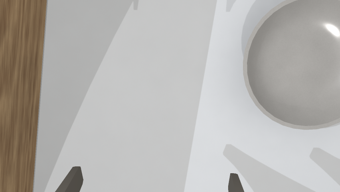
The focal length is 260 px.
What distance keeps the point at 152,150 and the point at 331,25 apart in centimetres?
17.3

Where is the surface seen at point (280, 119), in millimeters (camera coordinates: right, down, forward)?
(83, 18, 191)

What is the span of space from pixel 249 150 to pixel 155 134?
0.08m

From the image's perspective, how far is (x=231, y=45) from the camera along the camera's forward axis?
0.673 feet

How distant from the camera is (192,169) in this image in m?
0.22

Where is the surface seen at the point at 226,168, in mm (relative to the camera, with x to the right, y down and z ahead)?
(49, 63, 221)

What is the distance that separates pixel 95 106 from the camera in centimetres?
21.8

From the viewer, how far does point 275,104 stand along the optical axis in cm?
20.0

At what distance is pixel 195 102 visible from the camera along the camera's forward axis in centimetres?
21.3

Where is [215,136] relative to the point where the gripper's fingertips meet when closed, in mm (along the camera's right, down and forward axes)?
(46, -1, 104)

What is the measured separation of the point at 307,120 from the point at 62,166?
0.21m

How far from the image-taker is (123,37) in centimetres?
20.8

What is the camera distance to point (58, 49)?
0.695 feet

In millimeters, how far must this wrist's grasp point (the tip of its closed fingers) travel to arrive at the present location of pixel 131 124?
110

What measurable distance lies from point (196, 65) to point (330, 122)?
0.11 m

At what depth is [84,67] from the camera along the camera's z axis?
0.699 ft

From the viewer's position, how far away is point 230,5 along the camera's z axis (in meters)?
0.20

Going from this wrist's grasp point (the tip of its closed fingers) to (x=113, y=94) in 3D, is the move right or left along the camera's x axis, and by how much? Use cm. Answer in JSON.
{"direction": "left", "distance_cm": 4.1}

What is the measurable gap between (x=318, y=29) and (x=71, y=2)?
195 mm

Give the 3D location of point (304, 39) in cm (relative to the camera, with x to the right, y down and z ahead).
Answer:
(10.4, -4.4, 19.8)

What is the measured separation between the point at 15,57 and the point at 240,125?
0.29 metres
